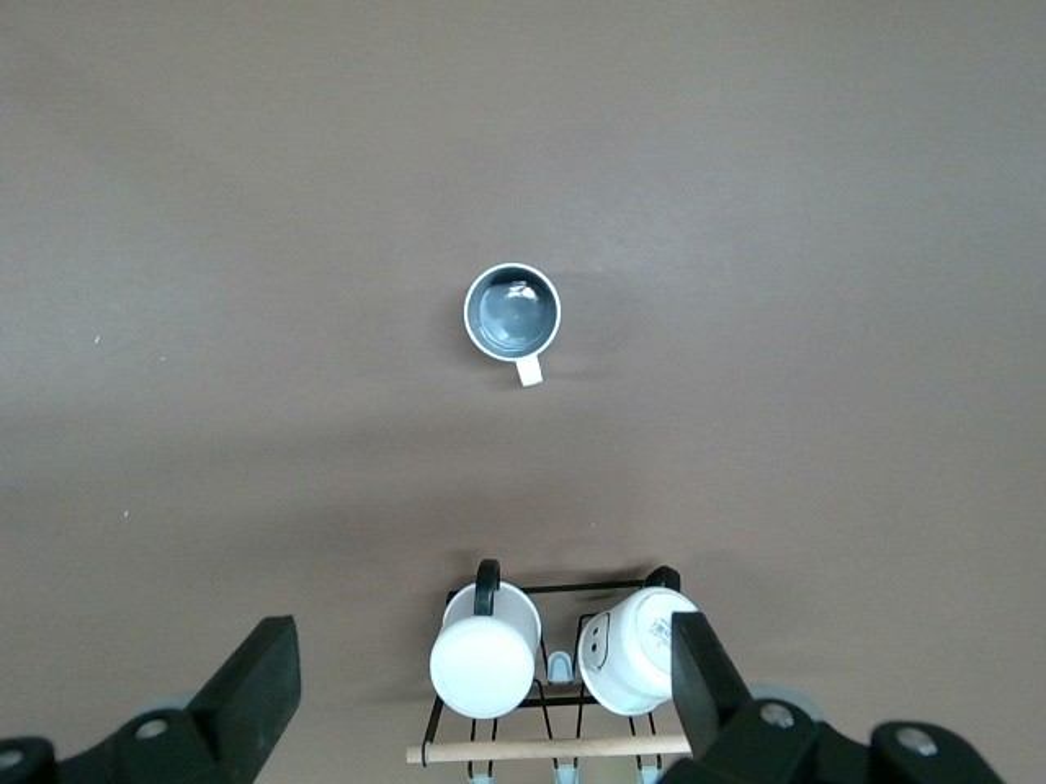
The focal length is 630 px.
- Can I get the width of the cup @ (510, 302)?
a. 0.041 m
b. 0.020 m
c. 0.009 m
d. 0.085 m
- d. 0.085 m
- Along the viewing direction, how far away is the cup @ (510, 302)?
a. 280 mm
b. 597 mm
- b. 597 mm
